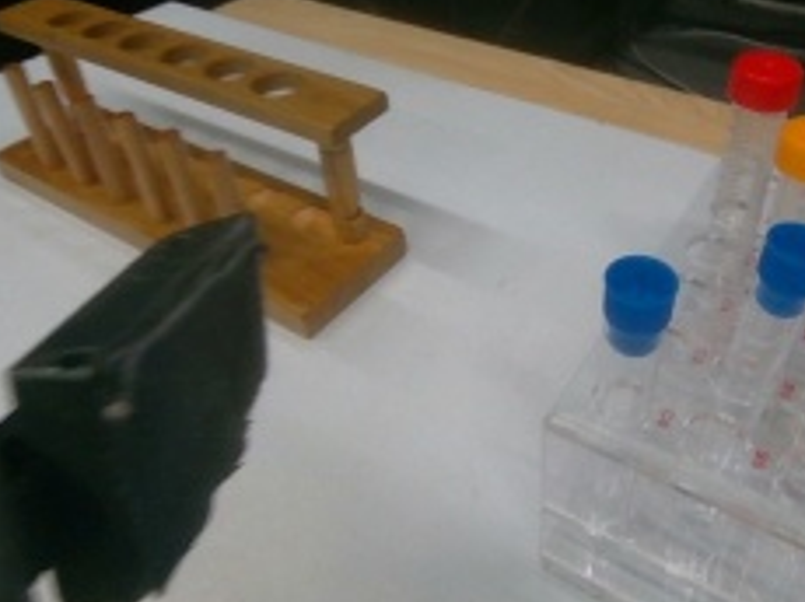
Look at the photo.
1. depth from camera for the red screw cap at pixel [764, 85]
(Unit: cm) Answer in a sentence.
The distance from the camera to the red screw cap at pixel [764, 85] is 22.5 centimeters.
2. How much jaw opening does the blue cap at pixel [638, 278] require in cm? Answer in a sentence.
The real width of the blue cap at pixel [638, 278] is roughly 1.4 centimeters.
3. How much jaw opening does the red screw cap at pixel [764, 85] require in cm? Answer in a sentence.
Width-wise, the red screw cap at pixel [764, 85] comes in at 2.1 centimeters.
4. wondering how long the blue cap at pixel [638, 278] is
(Unit: cm) Answer in a sentence.
The physical length of the blue cap at pixel [638, 278] comes to roughly 2.2 centimeters.
5. Could you tell me how far apart the wooden tube rack at pixel [113, 169] and the red screw cap at pixel [764, 85] really are in cm? Answer in a sentence.
The wooden tube rack at pixel [113, 169] and the red screw cap at pixel [764, 85] sit about 29.9 centimeters from each other.
6. Looking at this photo, is the wooden tube rack at pixel [113, 169] or the blue cap at pixel [638, 278] farther from where the picture was taken? Answer in a sentence.
Between the blue cap at pixel [638, 278] and the wooden tube rack at pixel [113, 169], the one that lies farther from the camera is the wooden tube rack.
